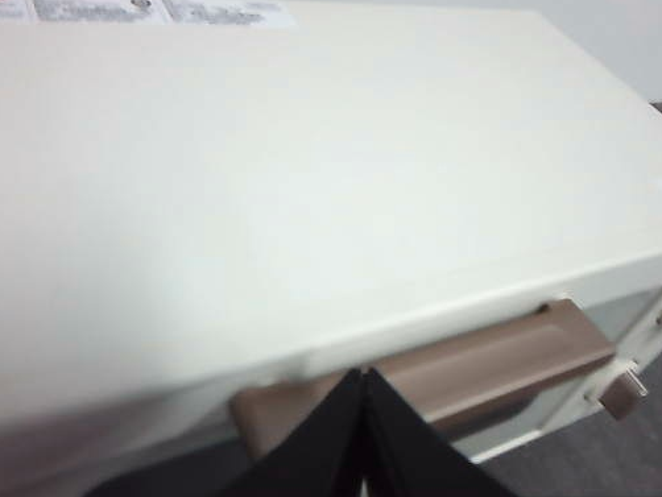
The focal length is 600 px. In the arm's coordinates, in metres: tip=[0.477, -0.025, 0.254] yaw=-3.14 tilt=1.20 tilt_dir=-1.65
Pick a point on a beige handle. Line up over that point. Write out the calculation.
Beige handle: at (459, 379)
Going straight down, the gripper lands at: (342, 478)
Gap right in the image ≈ 0.039 m
Gap up in the image ≈ 0.044 m
Image right, in the arm's axes = (cos(yaw), sin(yaw)) = (cos(-3.14), sin(-3.14)) = (-1.000, -0.002)
Image up, in the arm's axes = (-sin(yaw), cos(yaw)) = (0.002, -1.000)
Move = gap right × image right + gap up × image up = 0.039 × (-1.000, -0.002) + 0.044 × (0.002, -1.000) = (-0.039, -0.044) m
New position = tip + move = (0.477, -0.025) + (-0.039, -0.044) = (0.438, -0.069) m
Distance to move = √((-0.039)² + (-0.044)²) = 0.059 m
Lined up before the move (within 0.02 m)? 0.059 ≥ 0.02, so no
